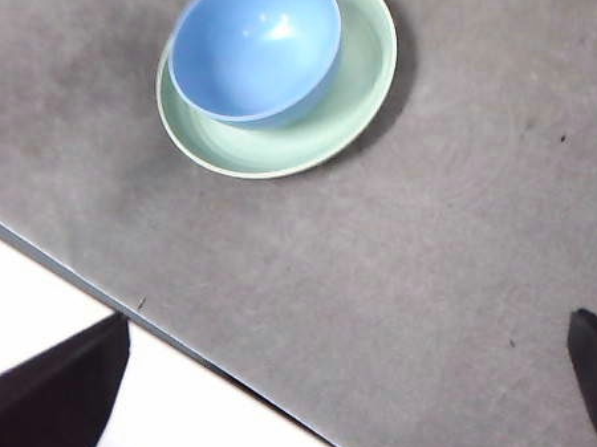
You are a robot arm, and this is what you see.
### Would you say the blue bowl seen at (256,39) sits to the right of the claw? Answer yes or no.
no

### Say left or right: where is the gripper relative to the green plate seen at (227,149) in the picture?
right

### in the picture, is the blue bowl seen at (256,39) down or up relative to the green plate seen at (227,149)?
up

